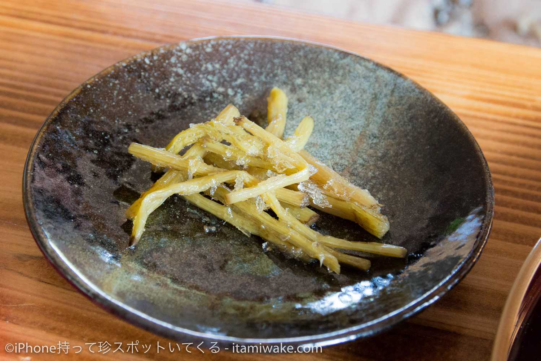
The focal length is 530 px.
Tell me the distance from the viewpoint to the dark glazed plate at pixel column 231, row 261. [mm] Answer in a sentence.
Along the camera's viewing axis, the dark glazed plate at pixel column 231, row 261 is 160 millimetres out.
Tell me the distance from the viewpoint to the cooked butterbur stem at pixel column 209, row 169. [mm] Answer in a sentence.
Along the camera's viewing axis, the cooked butterbur stem at pixel column 209, row 169 is 174 millimetres out.
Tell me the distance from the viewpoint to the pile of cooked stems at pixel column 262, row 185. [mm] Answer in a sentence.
Along the camera's viewing axis, the pile of cooked stems at pixel column 262, row 185 is 164 millimetres out.
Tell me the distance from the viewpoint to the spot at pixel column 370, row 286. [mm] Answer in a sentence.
Along the camera's viewing axis, the spot at pixel column 370, row 286 is 150 millimetres out.
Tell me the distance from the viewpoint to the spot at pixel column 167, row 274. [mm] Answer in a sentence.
Along the camera's viewing axis, the spot at pixel column 167, row 274 is 152 millimetres out.
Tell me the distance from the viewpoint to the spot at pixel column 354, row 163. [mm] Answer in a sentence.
Along the camera's viewing axis, the spot at pixel column 354, row 163 is 196 millimetres out.
